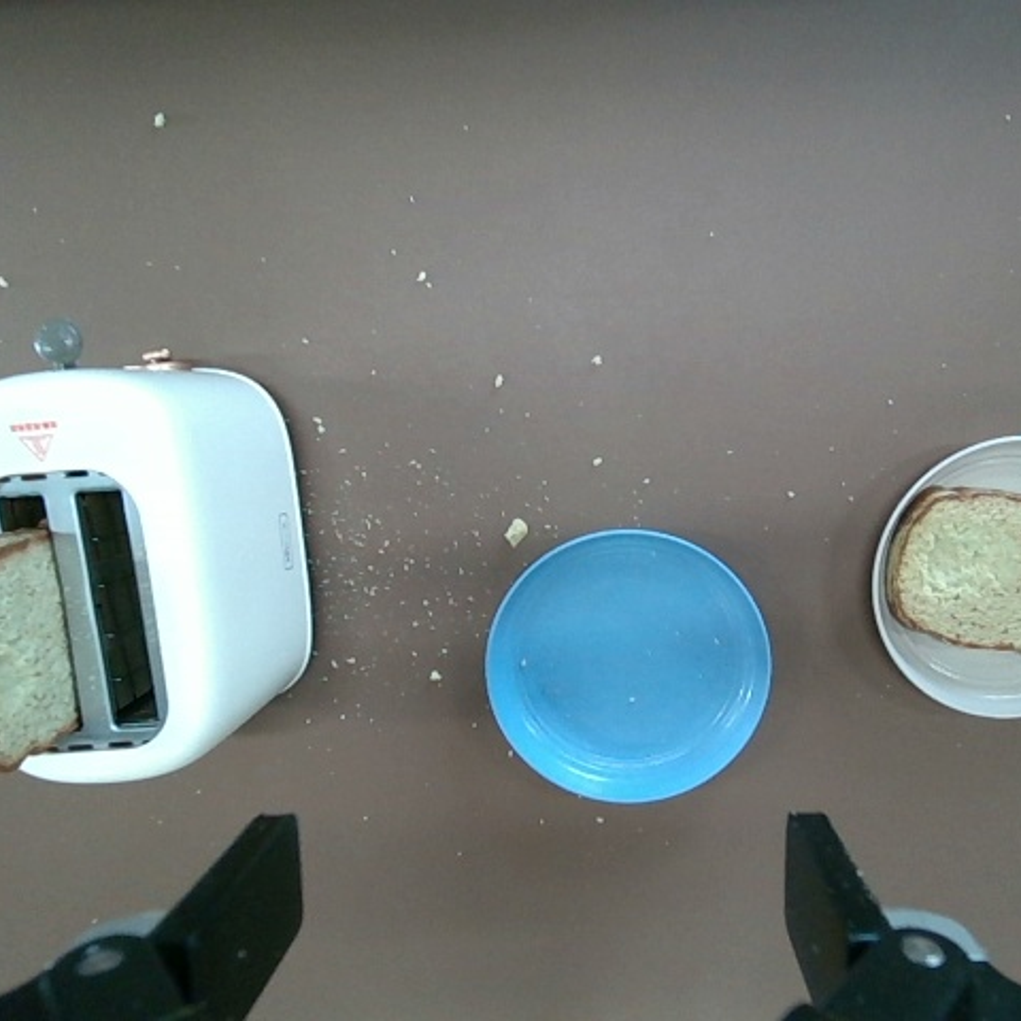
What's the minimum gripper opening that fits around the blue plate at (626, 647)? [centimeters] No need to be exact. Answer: 20 cm
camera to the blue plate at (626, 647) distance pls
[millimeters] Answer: 586 mm
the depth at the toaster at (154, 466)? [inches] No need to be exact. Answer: 16 in
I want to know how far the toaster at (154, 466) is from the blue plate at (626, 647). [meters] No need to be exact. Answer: 0.32 m
